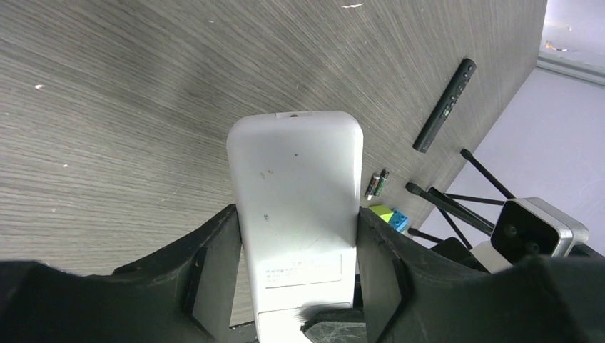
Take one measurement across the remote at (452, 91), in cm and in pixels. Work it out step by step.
Physical size ≈ 15.0 cm
Edges: (419, 150), (471, 60)
Apparent size = √((471 - 419)² + (150 - 60)²) = 104 px
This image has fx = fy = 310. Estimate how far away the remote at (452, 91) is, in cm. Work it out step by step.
Depth = focal length × physical size / apparent size = 310 × 15.0 / 104 = 44.7 cm
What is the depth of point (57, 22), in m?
0.139
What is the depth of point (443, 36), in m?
0.380
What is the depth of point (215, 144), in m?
0.234
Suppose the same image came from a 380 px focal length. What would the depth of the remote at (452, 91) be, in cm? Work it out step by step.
Depth = focal length × physical size / apparent size = 380 × 15.0 / 104 = 54.8 cm
